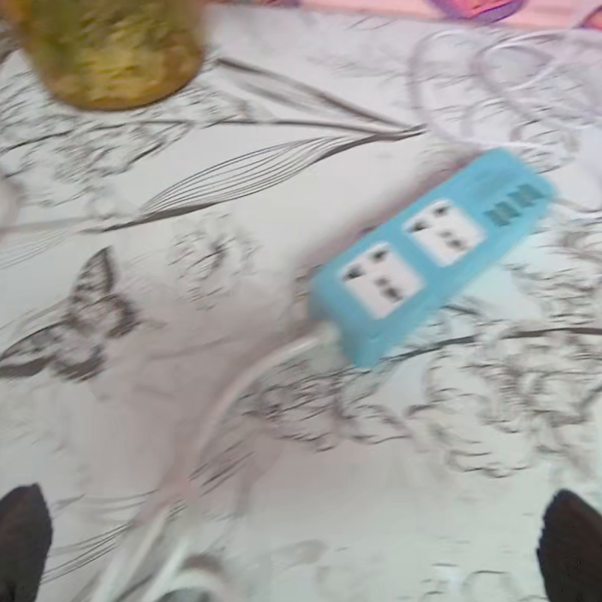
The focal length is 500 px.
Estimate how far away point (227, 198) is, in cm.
33.3
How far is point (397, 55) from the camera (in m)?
0.421
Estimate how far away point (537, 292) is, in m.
0.298
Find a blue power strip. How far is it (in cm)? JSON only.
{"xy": [411, 265], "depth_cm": 27.1}
